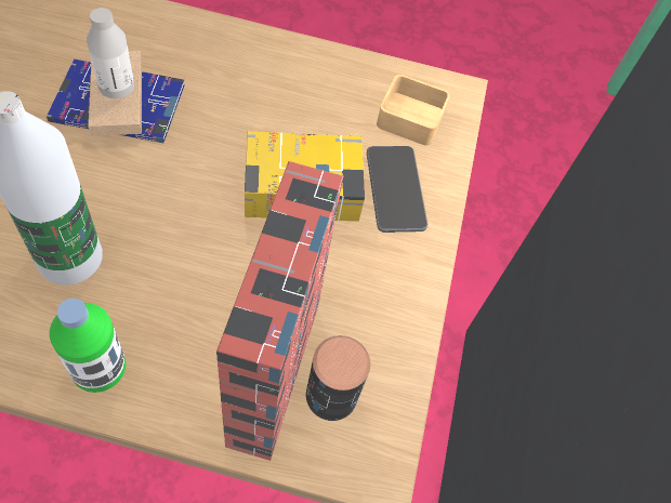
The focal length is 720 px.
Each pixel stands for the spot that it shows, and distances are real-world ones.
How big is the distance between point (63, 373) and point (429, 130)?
2.081 feet

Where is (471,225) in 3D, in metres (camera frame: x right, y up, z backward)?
(0.417, 0.080, -2.225)

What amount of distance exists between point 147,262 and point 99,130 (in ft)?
0.753

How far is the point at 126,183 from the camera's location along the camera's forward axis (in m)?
1.054

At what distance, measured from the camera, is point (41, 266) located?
0.929 metres

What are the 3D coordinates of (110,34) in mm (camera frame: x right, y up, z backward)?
(-313, 303, -997)

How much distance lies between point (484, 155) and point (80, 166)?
1583 millimetres

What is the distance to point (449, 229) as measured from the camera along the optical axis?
1.073 meters

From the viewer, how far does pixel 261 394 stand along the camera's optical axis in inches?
26.72

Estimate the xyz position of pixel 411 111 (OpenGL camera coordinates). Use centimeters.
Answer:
(12.5, 22.8, -118.0)

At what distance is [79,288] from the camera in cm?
96.2

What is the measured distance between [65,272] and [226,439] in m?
0.310

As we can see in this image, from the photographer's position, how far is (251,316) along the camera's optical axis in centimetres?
63.6

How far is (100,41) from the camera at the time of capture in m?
0.998

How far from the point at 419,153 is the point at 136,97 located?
1.460ft

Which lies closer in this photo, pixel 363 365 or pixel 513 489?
pixel 363 365

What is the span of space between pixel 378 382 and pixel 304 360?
100 millimetres

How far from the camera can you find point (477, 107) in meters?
1.204

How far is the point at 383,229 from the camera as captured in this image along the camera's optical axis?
105.2 cm
